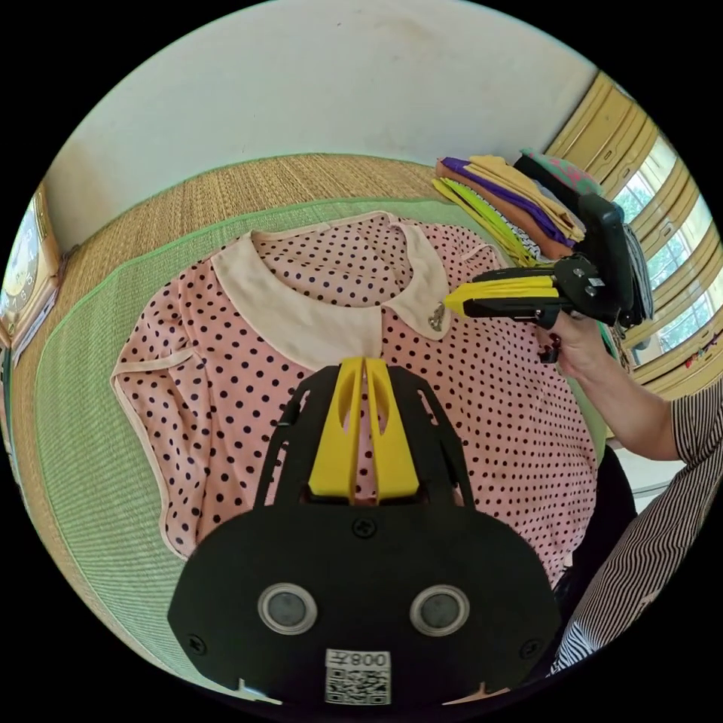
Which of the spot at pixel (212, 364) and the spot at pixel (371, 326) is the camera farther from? the spot at pixel (371, 326)
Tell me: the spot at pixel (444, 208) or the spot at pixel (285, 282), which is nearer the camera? the spot at pixel (285, 282)
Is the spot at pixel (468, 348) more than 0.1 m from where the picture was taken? yes
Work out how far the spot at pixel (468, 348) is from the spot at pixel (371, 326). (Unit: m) 0.127 m
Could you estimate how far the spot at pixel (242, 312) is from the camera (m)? 0.187 m
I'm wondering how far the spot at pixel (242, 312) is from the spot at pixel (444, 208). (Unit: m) 0.482 m
